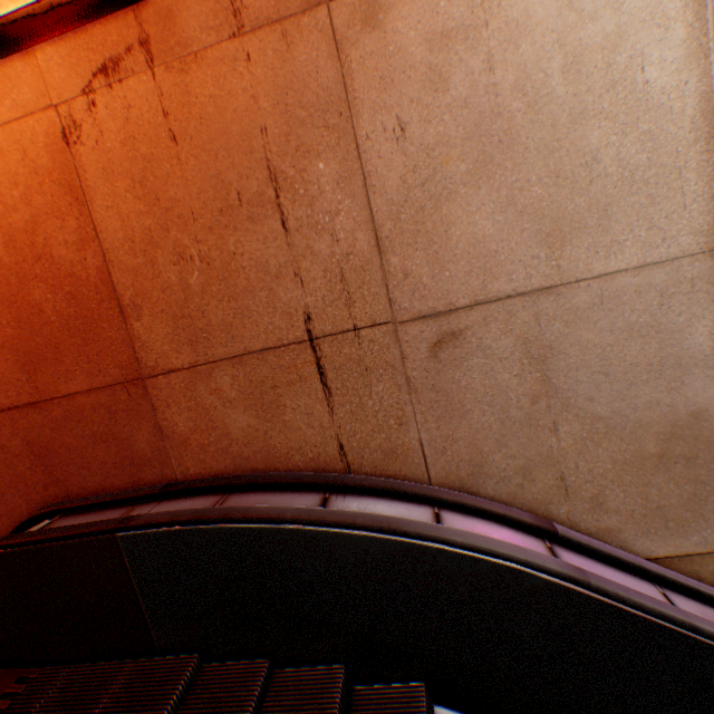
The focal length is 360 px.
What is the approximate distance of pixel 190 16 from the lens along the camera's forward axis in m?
1.71

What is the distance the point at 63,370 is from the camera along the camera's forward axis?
2.13 meters

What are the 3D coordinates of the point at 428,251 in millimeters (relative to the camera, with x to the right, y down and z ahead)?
(355, -520, 1762)

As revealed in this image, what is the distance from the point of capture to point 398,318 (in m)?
1.84

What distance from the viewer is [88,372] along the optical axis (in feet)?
6.94

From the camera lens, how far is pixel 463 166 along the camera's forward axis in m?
1.68

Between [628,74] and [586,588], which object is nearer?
[586,588]

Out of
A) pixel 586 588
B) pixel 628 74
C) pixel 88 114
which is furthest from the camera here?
pixel 88 114

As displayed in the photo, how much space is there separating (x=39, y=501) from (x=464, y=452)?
8.90 feet

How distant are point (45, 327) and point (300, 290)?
1.56 m

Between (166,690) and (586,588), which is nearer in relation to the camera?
(586,588)

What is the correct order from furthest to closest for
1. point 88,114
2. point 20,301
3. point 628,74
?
point 20,301 → point 88,114 → point 628,74

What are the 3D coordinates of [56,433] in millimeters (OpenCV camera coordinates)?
(-1869, 475, 2219)

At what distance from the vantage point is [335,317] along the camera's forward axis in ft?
6.16

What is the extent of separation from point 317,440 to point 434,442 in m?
0.65

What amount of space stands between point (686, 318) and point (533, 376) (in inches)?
28.4

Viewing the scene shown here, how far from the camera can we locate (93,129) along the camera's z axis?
1861 millimetres

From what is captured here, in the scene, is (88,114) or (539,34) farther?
(88,114)

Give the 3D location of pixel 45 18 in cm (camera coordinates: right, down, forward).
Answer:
(-146, -159, 167)

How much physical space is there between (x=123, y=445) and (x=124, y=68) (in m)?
2.04

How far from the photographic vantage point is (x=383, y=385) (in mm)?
1909

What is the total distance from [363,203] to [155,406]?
1.64 m

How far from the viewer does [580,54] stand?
1.54m
